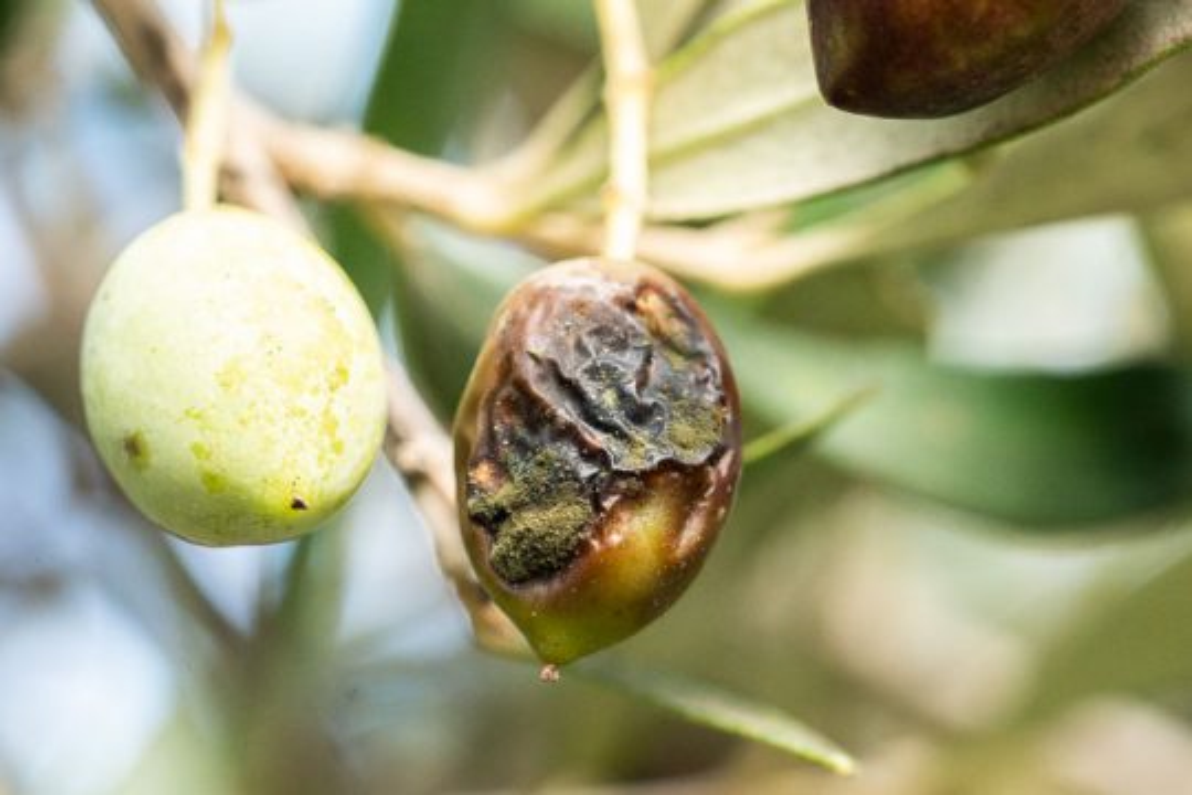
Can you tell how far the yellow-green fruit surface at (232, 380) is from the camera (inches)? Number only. 6.0
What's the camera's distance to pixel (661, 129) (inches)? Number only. 8.3
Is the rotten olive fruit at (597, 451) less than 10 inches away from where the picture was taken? Yes.
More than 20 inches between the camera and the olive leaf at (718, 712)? No.
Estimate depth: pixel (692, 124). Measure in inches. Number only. 8.2
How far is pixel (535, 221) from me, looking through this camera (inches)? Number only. 8.8
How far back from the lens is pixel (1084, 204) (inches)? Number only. 8.2
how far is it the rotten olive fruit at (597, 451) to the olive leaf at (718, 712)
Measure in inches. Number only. 1.4
